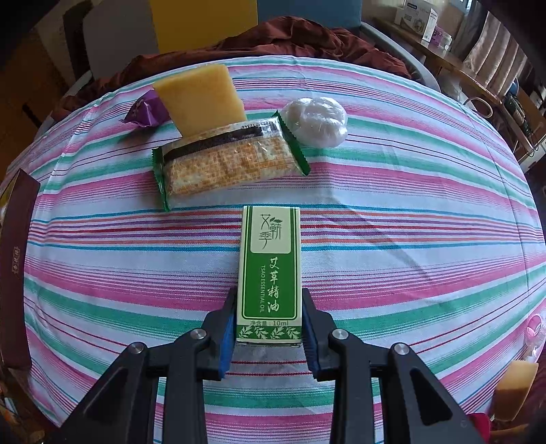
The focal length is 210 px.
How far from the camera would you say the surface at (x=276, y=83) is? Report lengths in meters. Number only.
0.197
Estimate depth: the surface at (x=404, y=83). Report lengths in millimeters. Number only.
214
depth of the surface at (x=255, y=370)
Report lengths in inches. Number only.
4.2
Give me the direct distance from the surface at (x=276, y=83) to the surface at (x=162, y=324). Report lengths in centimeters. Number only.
26.3
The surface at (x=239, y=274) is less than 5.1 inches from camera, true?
Yep.
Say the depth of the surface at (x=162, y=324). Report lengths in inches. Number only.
4.6
